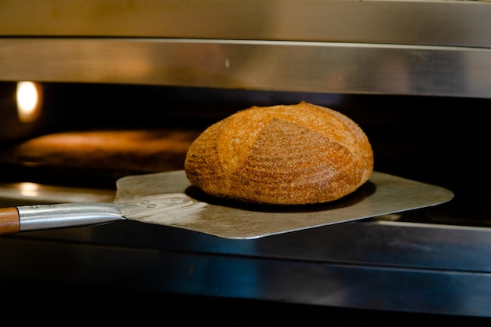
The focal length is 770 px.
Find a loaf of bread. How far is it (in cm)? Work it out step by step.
Position in the image: (281, 155)
Opposite edges: (186, 160), (372, 154)
Size in pixels = sqrt((372 - 186)^2 + (160 - 154)^2) = 186 px
Real size ≈ 22.0 cm
Distance = focal length * real size / size in pixels = 770 * 22.0 / 186 = 91.1 cm
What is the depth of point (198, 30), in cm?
106.7
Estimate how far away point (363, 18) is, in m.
1.028
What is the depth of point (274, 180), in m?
0.877
